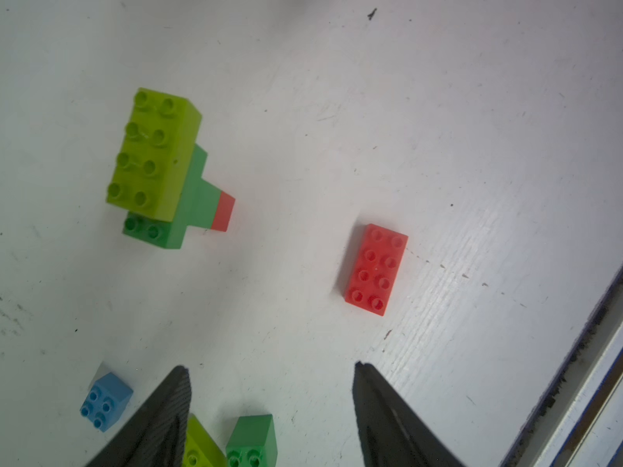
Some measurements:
[request] If a crop mistakenly cut the lime oblong brick at <153, 159> out of the photo, which half was removed, left or right?
[reply] Left.
[request] If an outpainting tool extended the scene outward past the lime oblong brick at <153, 159>, away from the red oblong studded plastic brick at <384, 244>, which border would grow, left or right?
[reply] Left.
[request] In Hebrew reading order, which of the small blue square brick at <109, 396> or the red oblong studded plastic brick at <384, 244> would be read last?
[reply] The small blue square brick.
[request] If grasping right here misses the small blue square brick at <109, 396>, was the gripper too far to the left or right in the camera view?
[reply] Right.
[request] Which would a lidar pulse from the camera bounce back from later: the small blue square brick at <109, 396> or the lime oblong brick at <153, 159>?
[reply] The small blue square brick.
